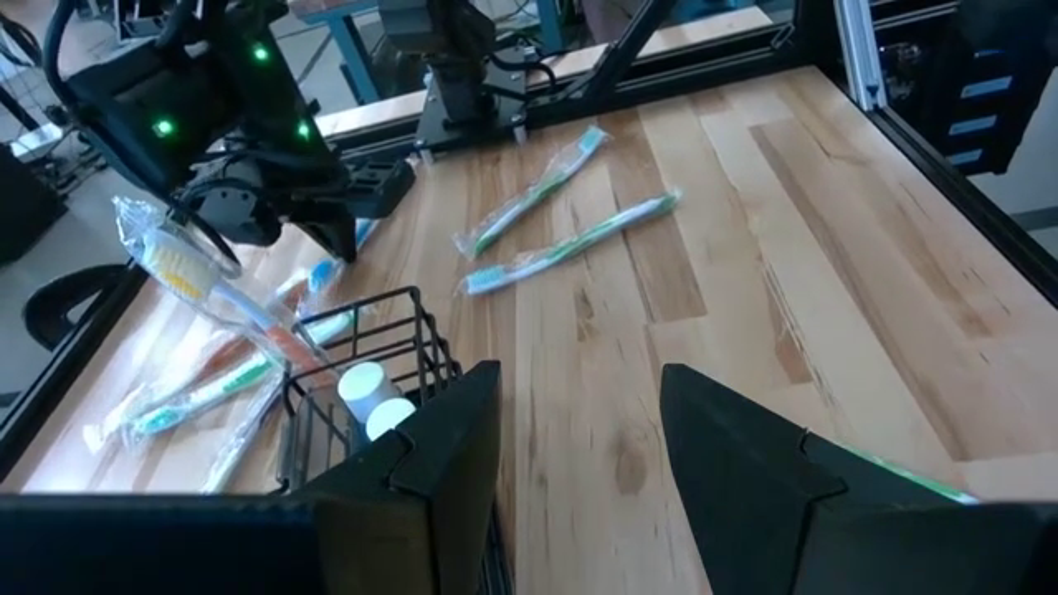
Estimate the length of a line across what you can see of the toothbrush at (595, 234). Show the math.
True size ≈ 18.7 cm
Endpoints: (465, 289), (676, 201)
Apparent size = √((676 - 465)² + (289 - 201)²) = 229 px
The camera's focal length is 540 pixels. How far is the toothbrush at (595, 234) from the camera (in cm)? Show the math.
Distance = focal length · true size / apparent size = 540 · 18.7 / 229 = 44.1 cm
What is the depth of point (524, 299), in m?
0.41
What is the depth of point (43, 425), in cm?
44.0
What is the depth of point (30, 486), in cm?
39.5
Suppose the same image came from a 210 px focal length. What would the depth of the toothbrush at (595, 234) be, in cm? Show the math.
Distance = focal length · true size / apparent size = 210 · 18.7 / 229 = 17.1 cm
